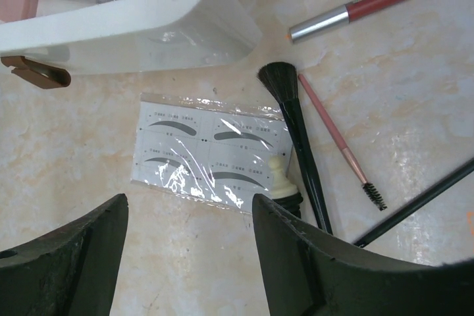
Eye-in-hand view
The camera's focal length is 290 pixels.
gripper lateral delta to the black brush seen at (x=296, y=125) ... right by 0.081 m
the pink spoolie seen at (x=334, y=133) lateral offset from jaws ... right by 0.108 m
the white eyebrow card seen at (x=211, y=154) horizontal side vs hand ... right
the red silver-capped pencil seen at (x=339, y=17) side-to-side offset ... right by 0.106 m
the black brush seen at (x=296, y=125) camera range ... 0.220 m
